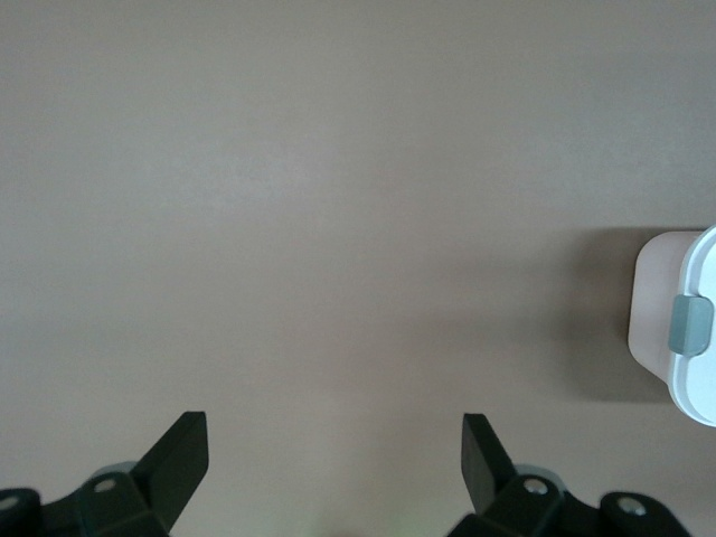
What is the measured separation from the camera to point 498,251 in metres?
0.614

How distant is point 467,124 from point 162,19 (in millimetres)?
439

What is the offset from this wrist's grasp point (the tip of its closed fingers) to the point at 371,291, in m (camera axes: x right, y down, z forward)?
(0.025, -0.036, 0.463)

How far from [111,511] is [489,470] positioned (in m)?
0.092

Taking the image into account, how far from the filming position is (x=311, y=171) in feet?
1.990

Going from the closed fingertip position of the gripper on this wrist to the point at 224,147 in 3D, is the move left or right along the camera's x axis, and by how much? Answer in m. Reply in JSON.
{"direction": "left", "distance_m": 0.182}

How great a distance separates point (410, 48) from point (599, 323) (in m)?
0.470

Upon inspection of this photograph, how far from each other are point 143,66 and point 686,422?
935 mm

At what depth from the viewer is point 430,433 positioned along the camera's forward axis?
65.5 cm

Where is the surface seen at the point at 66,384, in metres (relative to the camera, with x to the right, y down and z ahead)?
(-0.455, 0.171, 0.662)

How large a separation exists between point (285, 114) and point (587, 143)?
1.367 feet

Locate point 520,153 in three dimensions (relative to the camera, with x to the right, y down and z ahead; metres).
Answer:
(0.219, -0.164, 0.594)

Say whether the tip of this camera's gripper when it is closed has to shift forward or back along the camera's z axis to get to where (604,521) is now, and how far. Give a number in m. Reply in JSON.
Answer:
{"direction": "back", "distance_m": 0.070}

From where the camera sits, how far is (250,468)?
672mm

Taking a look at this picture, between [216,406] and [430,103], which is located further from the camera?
[216,406]

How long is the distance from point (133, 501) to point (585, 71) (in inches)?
26.66

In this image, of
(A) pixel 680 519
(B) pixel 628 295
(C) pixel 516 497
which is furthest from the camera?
(A) pixel 680 519

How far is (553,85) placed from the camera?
581mm

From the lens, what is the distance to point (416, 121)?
593 millimetres

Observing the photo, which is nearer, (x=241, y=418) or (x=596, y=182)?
(x=596, y=182)

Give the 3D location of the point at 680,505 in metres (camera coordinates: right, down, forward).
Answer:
(0.487, 0.354, 0.658)

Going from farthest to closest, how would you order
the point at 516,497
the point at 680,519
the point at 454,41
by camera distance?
the point at 680,519
the point at 454,41
the point at 516,497

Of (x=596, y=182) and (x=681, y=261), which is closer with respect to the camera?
(x=681, y=261)

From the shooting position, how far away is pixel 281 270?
627mm

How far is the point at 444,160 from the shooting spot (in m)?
0.599

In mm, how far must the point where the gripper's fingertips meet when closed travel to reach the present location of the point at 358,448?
538

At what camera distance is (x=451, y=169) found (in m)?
0.600
